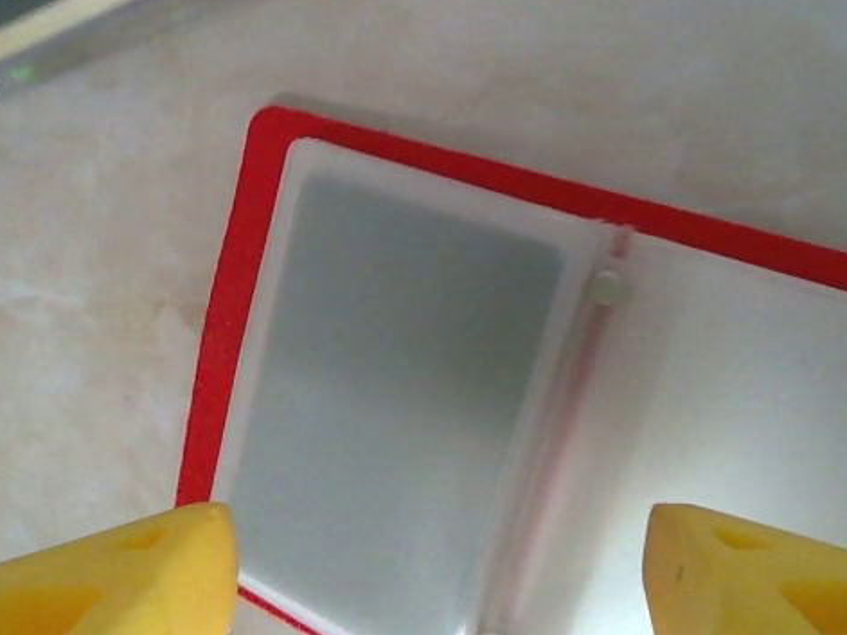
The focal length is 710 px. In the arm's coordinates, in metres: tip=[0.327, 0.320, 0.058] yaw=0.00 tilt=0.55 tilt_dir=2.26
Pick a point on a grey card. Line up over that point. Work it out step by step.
Grey card: pixel (392, 391)
Where the gripper would land: (515, 459)
Error right in the image ≈ -0.024 m
Error up in the image ≈ 0.011 m
Image right, in the arm's axes = (cos(yaw), sin(yaw)) = (cos(0.00), sin(0.00)) = (1.000, 0.000)
Image up, in the arm's axes = (-sin(yaw), cos(yaw)) = (0.000, 1.000)
Move = error right * image right + error up * image up = -0.024 * (1.000, 0.000) + 0.011 * (0.000, 1.000) = (-0.024, 0.011) m
Goal = tip + move = (0.327, 0.320) + (-0.024, 0.011) = (0.303, 0.331) m
Length of the move = sqrt((-0.024)^2 + 0.011^2) = 0.026 m
Lined up before the move (within 0.02 m)? 0.026 >= 0.02, so no
